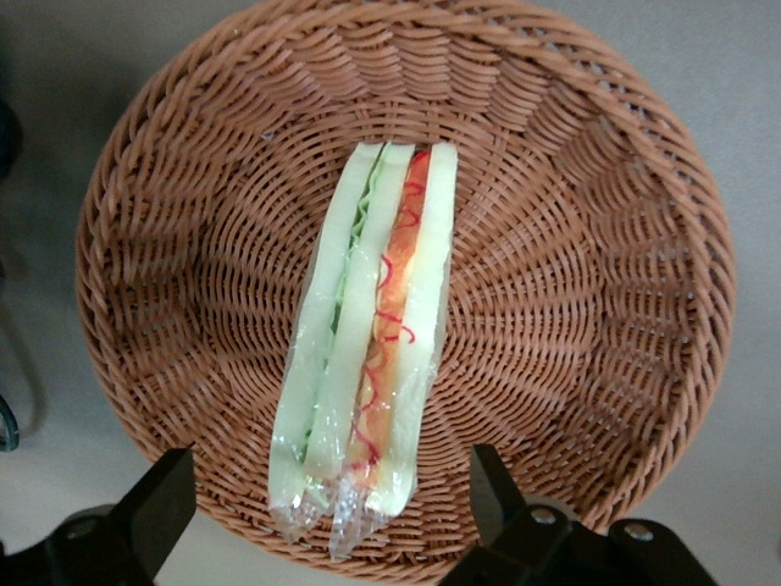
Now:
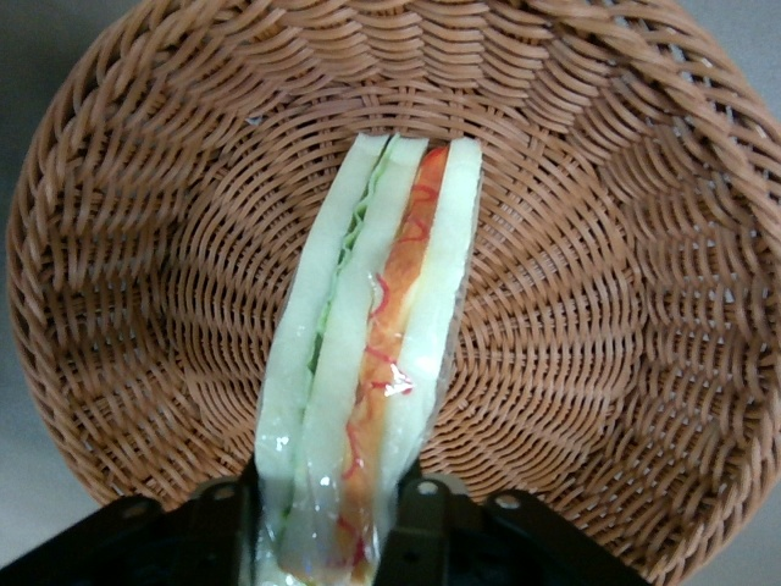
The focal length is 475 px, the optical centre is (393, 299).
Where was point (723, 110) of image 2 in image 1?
[635, 109]
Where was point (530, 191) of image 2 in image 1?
[497, 180]
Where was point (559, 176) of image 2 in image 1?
[520, 167]
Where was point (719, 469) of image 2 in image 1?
[665, 399]
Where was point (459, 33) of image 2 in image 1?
[429, 59]
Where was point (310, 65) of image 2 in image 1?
[312, 89]
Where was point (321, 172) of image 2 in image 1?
[325, 175]
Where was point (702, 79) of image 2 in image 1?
[617, 86]
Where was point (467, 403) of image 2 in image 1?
[459, 363]
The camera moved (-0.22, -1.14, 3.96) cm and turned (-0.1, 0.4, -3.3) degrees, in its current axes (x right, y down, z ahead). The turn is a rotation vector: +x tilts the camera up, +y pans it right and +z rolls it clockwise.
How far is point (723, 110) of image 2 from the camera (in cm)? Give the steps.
Same point in image 1: (635, 109)
Lens distortion: small
With the camera's turn undone = (635, 109) rotated by (0.1, -0.4, 3.3) degrees = (642, 123)
Shift in x = 642 - 723 = -81 px
Pixels from centre = 642 - 393 = 249 px
Depth = (focal length * move right - pixels from centre * move ahead) / shift = (475 * (-0.22) - 249 * 3.96) / (-81) = (-104.5 - 986.04) / (-81) = -1090.54 / (-81) = 13.5 cm
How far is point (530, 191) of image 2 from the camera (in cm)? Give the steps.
Same point in image 1: (497, 180)
Lens distortion: small
With the camera's turn undone = (497, 180) rotated by (0.1, -0.4, 3.3) degrees = (500, 185)
Shift in x = 500 - 530 = -30 px
Pixels from centre = 500 - 393 = 107 px
Depth = (focal length * move right - pixels from centre * move ahead) / shift = (475 * (-0.22) - 107 * 3.96) / (-30) = (-104.5 - 423.72) / (-30) = -528.22 / (-30) = 17.6 cm
